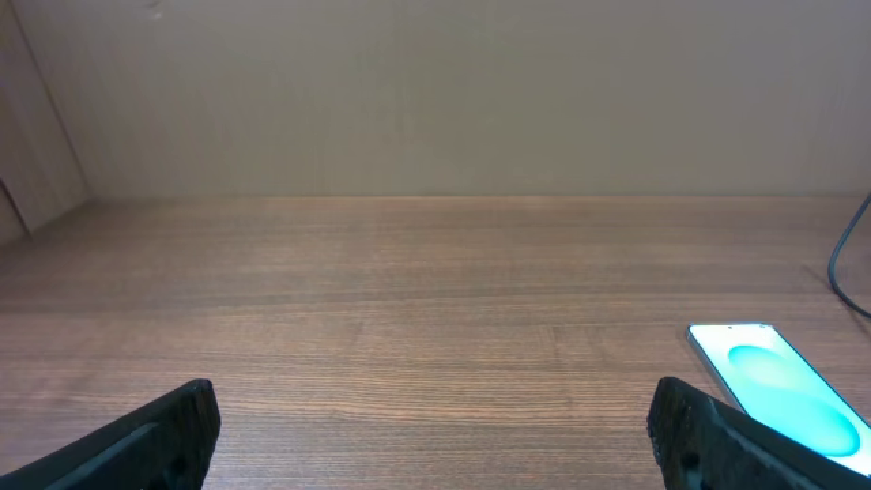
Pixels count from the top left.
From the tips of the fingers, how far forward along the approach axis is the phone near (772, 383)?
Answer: Roughly 6.6 inches ahead of the tips.
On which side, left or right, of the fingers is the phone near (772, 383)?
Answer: Right, I think.
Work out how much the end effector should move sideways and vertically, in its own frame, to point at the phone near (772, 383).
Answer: It's 9.5 inches right and 6.0 inches down.
